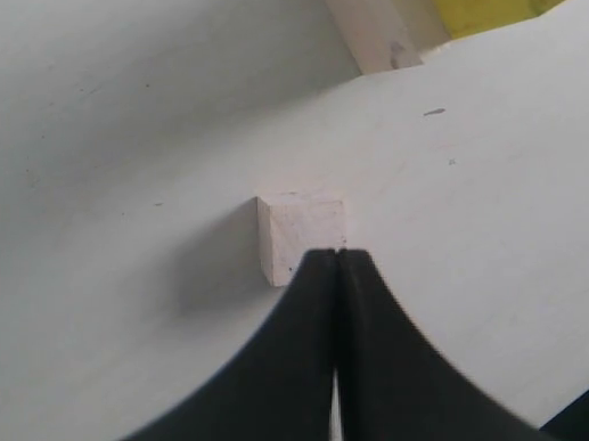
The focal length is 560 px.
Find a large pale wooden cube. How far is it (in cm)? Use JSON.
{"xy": [296, 221], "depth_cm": 27.3}
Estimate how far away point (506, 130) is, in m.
0.347
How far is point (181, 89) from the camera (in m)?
0.292
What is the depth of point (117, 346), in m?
0.289
